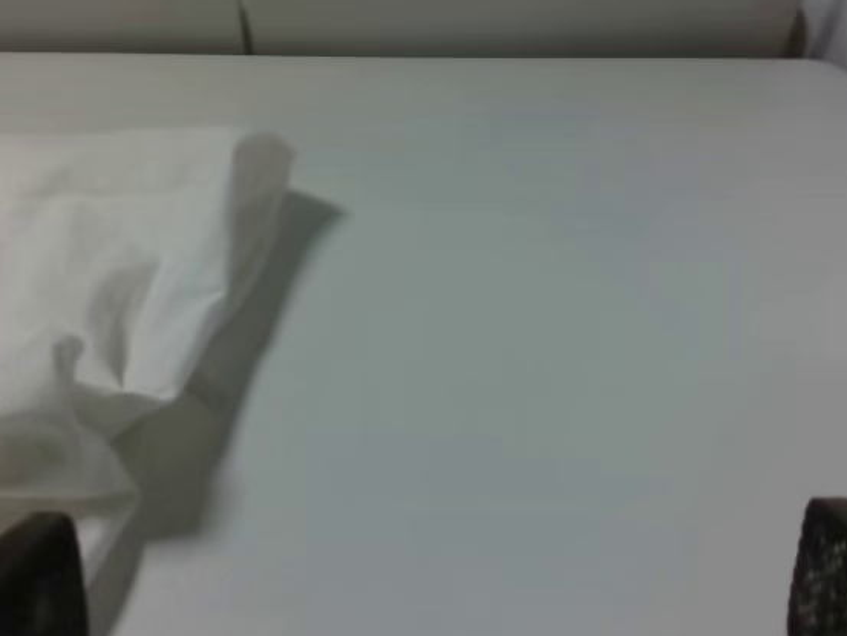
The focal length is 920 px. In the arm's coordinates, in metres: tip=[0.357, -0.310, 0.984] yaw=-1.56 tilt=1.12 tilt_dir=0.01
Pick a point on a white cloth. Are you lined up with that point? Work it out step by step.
White cloth: pixel (83, 262)
Going straight down, the gripper lands: below the image
Error right in the image ≈ -0.160 m
Error up in the image ≈ 0.277 m
Image right, in the arm's axes = (cos(yaw), sin(yaw)) = (cos(-1.56), sin(-1.56)) = (0.011, -1.000)
Image up, in the arm's axes = (-sin(yaw), cos(yaw)) = (1.000, 0.011)
Move = error right × image right + error up × image up = -0.160 × (0.011, -1.000) + 0.277 × (1.000, 0.011) = (0.275, 0.163) m
Target = tip + move = (0.357, -0.310) + (0.275, 0.163) = (0.632, -0.147) m
Distance to move = √(0.275² + 0.163²) = 0.320 m
Lined up (within 0.02 m)? 0.320 ≥ 0.02, so no
